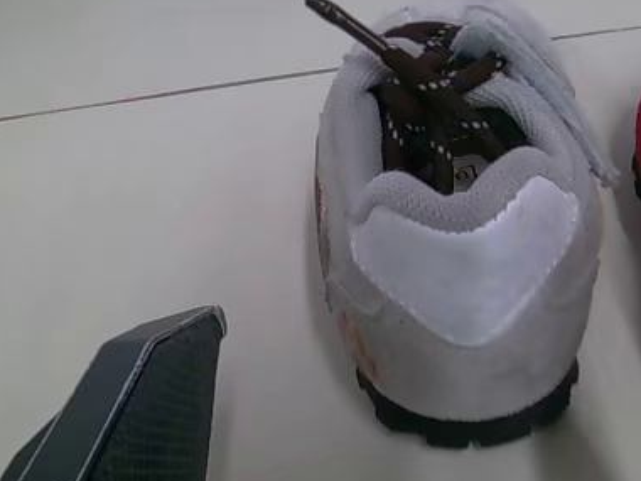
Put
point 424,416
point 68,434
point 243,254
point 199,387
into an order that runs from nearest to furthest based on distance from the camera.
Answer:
point 68,434
point 199,387
point 424,416
point 243,254

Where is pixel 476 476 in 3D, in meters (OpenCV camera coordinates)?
(0.033, 0.050, 0.132)

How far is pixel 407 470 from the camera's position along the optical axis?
13.6cm

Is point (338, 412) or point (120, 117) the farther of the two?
point (120, 117)

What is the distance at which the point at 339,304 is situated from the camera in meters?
0.131

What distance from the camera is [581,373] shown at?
146 millimetres

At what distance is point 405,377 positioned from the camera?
0.417ft

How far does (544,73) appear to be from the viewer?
0.466 feet

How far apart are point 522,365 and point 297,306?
6.9 centimetres

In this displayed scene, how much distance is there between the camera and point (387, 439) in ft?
0.465

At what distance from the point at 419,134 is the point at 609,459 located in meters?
0.080

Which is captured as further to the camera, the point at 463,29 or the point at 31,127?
the point at 31,127

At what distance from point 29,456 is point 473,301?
0.245 ft

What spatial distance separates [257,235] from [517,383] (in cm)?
9.6

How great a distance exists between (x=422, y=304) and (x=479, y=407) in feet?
0.092

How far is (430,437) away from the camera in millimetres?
138

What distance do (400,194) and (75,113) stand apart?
183 millimetres

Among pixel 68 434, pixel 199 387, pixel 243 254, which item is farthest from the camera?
pixel 243 254

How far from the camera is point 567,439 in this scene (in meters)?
0.135

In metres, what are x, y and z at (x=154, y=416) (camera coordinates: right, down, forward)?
(-0.019, 0.020, 0.076)

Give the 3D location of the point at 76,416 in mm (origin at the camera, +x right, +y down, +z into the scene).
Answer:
(-25, 18, 69)

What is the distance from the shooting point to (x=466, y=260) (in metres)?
0.112

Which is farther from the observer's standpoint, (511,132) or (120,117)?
(120,117)
